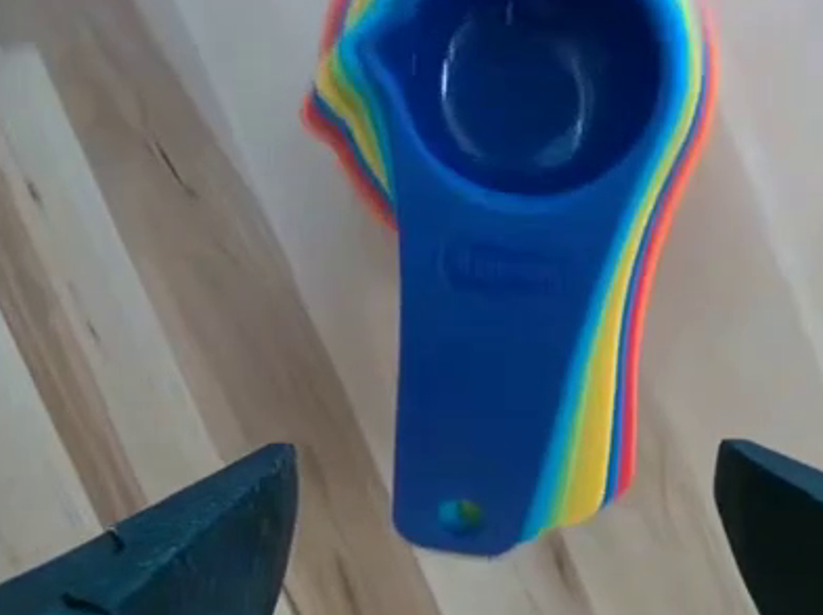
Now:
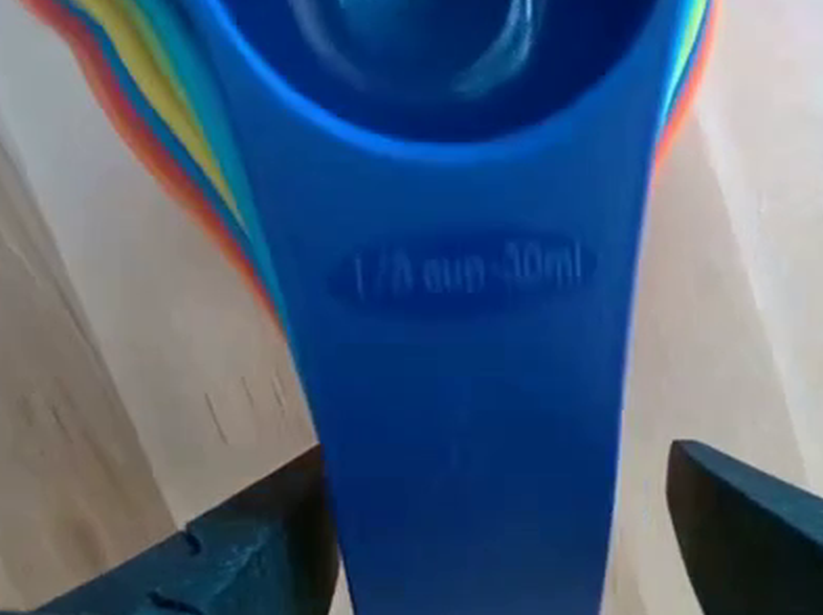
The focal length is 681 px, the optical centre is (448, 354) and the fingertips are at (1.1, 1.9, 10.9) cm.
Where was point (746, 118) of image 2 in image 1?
[771, 133]
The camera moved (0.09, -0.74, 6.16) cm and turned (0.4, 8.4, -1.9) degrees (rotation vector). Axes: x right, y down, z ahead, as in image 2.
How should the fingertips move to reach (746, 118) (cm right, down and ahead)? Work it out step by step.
Same point in image 1: (771, 133)
Lens distortion: small
Corrected for the turn = (771, 133) rotated by (-0.4, -8.4, 1.9) degrees = (662, 159)
Shift in x = 662 - 746 = -84 px
Pixels from centre = 662 - 448 = 214 px
Depth = (focal length · move right - pixels from centre · move ahead) / shift = (681 · 0.09 - 214 · 6.16) / (-84) = (61.29 - 1318.24) / (-84) = -1256.95 / (-84) = 15.0 cm
Right of the camera = (x - centre x) · depth / focal length = (746 - 448) · 15.0 / 681 = 6.6 cm
Down from the camera = (y - centre y) · depth / focal length = (118 - 354) · 15.0 / 681 = -5.2 cm
From the fingertips = (right, down, depth) - fingertips = (6.6, -5.2, 15.0) - (1.1, 1.9, 10.9) = (5.5, -7.1, 4.1) cm
Between the fingers? no
